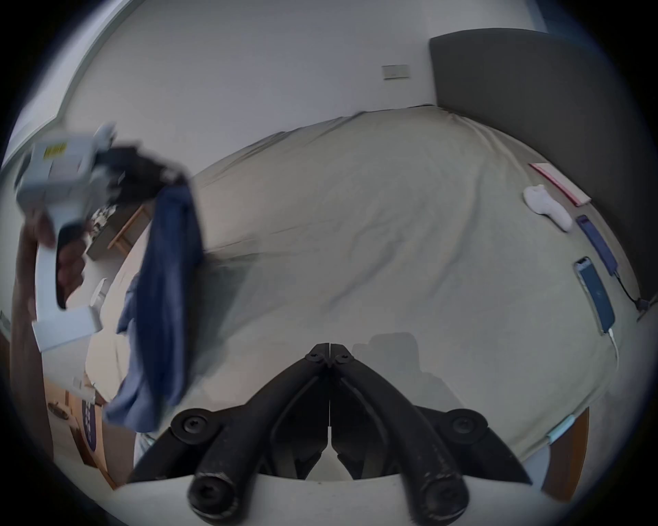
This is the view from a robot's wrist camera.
| camera range to point column 293, row 201 | 44.4 cm |
| viewer distance to point column 274, row 137 | 103.0 cm |
| distance camera to point column 481, row 190 | 31.2 cm |
| point column 350, row 116 distance to camera | 96.4 cm |
| viewer distance to point column 426, row 131 | 57.5 cm |
